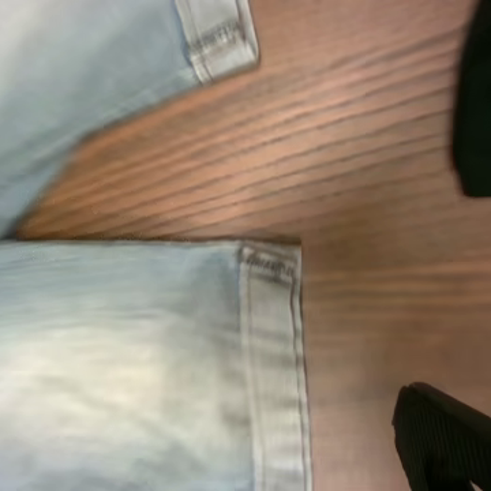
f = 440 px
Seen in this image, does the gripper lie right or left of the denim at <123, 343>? right
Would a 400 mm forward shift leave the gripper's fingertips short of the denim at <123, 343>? no
